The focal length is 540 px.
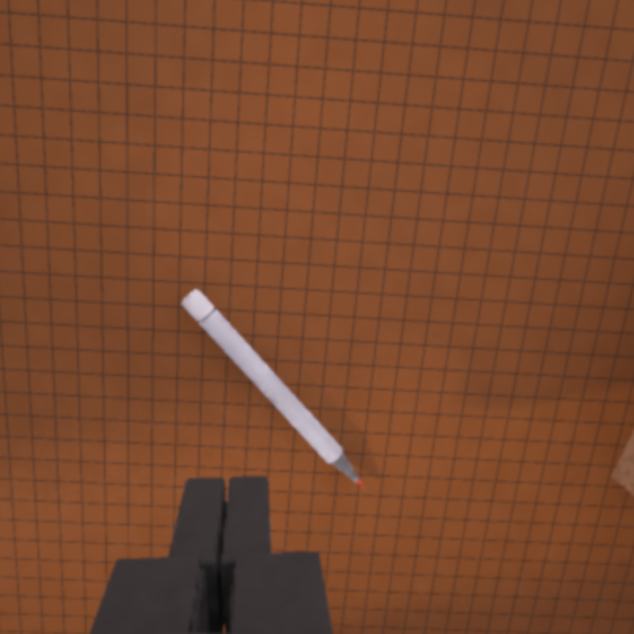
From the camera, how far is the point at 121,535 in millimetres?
198

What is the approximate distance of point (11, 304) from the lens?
173 millimetres

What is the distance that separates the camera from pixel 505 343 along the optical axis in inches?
7.67

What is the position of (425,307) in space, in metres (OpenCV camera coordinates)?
(0.037, -0.003, 0.188)

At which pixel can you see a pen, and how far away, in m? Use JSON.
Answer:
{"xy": [268, 381], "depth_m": 0.181}

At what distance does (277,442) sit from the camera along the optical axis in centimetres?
19.5

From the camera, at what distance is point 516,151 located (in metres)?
0.179

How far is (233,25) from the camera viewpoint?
16.1 centimetres

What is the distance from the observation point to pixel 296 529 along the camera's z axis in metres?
0.204

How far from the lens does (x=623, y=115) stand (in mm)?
180

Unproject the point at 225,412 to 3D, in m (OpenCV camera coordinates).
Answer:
(-0.033, 0.034, 0.190)

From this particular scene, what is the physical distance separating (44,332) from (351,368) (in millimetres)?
106

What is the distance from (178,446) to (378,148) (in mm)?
123
